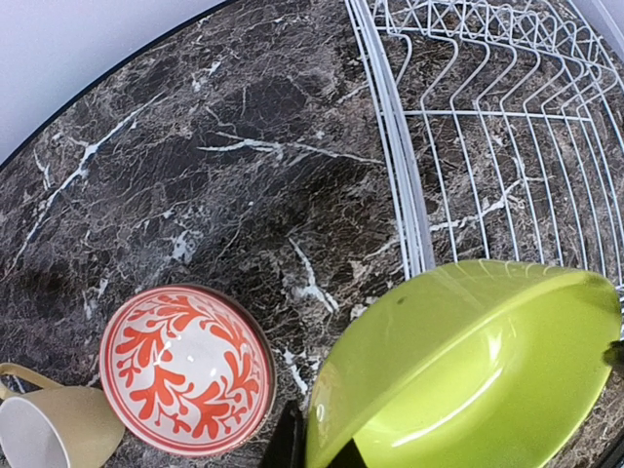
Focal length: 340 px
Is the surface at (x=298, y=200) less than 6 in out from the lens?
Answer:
no
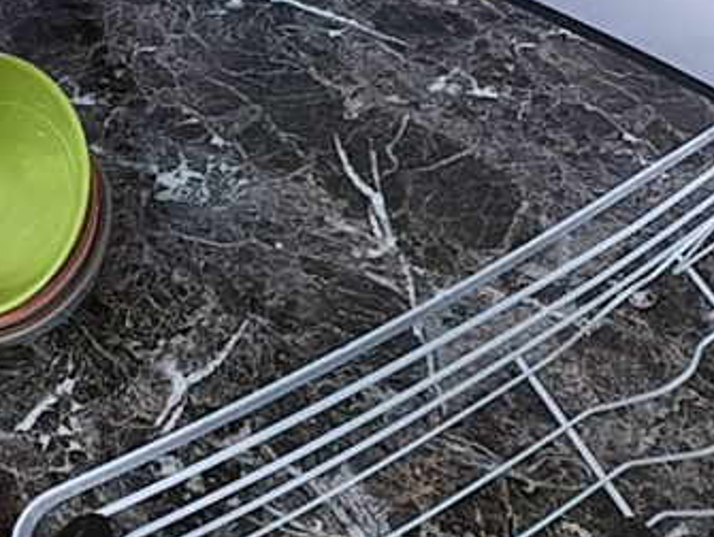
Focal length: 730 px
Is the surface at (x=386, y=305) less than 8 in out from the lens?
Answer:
no
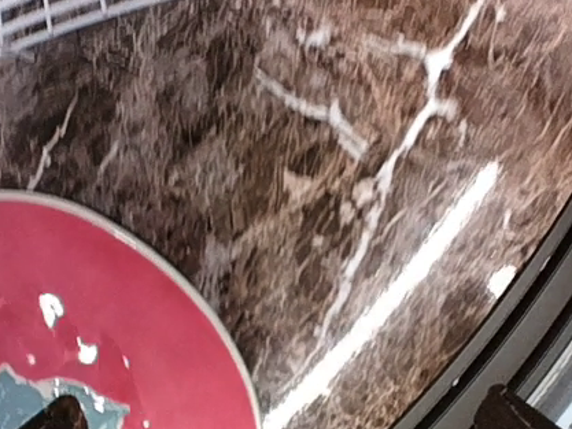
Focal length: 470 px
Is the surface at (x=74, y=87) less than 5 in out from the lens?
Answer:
no
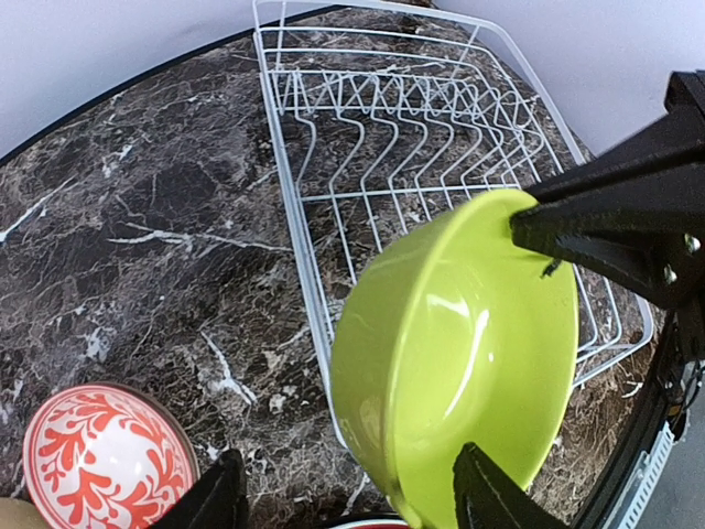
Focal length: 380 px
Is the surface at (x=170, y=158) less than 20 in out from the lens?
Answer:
yes
